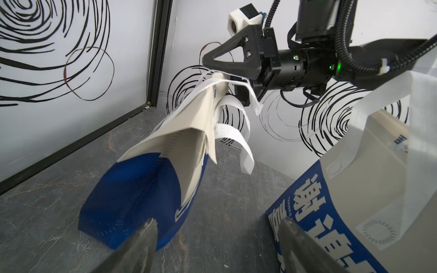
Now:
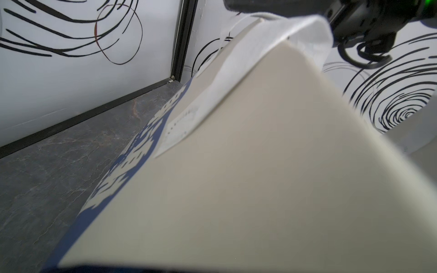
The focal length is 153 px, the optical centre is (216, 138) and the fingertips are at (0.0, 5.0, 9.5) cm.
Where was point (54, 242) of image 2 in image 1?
out of view
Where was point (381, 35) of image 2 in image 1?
[316, 84]
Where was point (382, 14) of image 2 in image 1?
[307, 74]
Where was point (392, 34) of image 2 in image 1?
[322, 84]
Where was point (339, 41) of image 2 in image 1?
[281, 86]
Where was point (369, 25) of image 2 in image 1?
[299, 79]
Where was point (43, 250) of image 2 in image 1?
out of view
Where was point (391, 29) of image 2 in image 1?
[320, 81]
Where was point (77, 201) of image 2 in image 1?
[50, 252]
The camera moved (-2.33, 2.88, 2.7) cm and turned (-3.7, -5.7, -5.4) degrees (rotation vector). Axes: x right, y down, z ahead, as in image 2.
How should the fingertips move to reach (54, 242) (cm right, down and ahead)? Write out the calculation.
Same point in image 1: out of view, so can't triangulate
Depth by eye ≈ 18.4 cm
Right of the camera ≈ -19.7 cm
Down from the camera ≈ 11.9 cm
From the fingertips = (right, down, depth) - fingertips = (-19.7, 11.9, 18.4) - (0.0, 5.0, 9.5) = (-19.7, 6.9, 8.9) cm
If I closed now, would that point be between the fingertips? no
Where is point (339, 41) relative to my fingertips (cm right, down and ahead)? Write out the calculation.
Same point in image 1: (281, 86)
Lens distortion: small
With the camera's turn undone = (281, 86) rotated by (3.7, 5.7, 5.4) degrees = (307, 79)
Shift in y = 79 - 41 = 38 px
Pixels from centre = 79 - 138 = -59 px
Depth = (focal length * move down - pixels from centre * move ahead) / shift = (153 * 2.88 - (-59) * 2.7) / 38 = (440.64 - (-159.3)) / 38 = 599.94 / 38 = 15.8 cm
Right of the camera ≈ 12.7 cm
Down from the camera ≈ -9.4 cm
From the fingertips = (right, down, depth) - fingertips = (12.7, -9.4, 15.8) - (0.0, 5.0, 9.5) = (12.7, -14.4, 6.3) cm
If I closed now, would that point be between the fingertips? no
